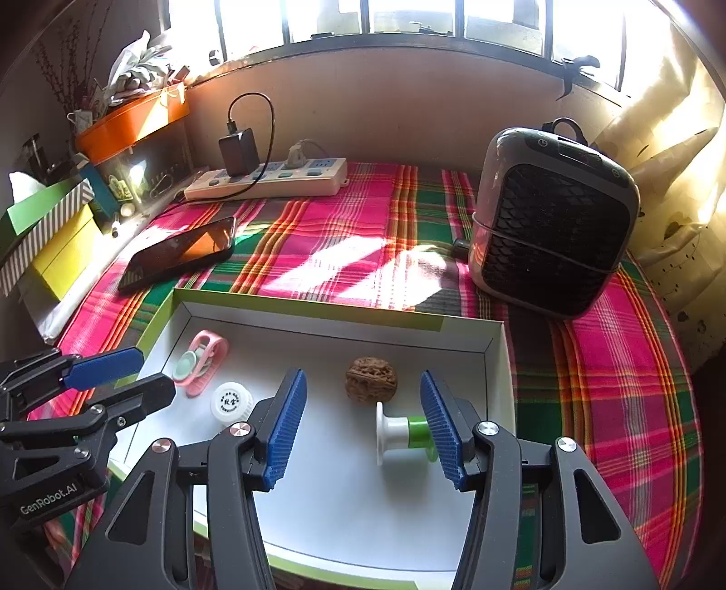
1. What's the depth of point [398, 118] in this frame, in inches? Format: JSON
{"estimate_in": 14.4}
2. Depth ordering question: the tablecloth at [345, 236] in front of the box at [495, 363] relative to the camera? Format: JSON
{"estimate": false}
3. distance from camera to the cap at [232, 402], in inches? Format: JSON
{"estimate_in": 5.7}
